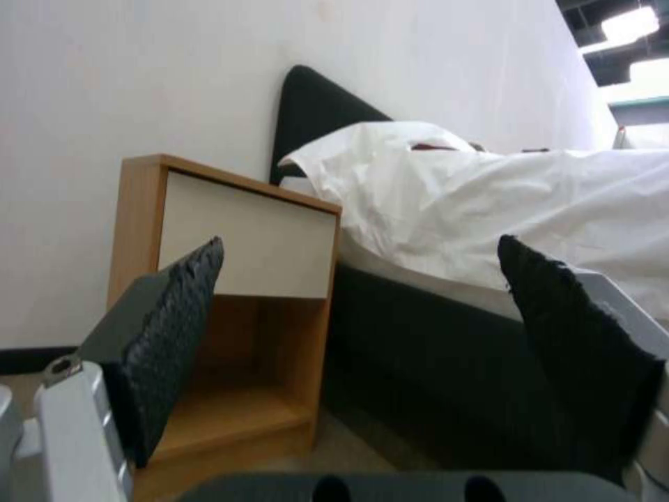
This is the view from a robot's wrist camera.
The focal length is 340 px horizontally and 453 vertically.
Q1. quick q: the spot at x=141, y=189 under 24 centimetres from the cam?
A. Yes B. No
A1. B.

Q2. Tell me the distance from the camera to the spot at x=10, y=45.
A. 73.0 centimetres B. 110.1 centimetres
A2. A.

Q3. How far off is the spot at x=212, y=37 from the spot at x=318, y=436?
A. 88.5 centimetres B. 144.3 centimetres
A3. A.

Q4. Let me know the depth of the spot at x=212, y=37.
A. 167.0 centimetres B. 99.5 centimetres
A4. B.

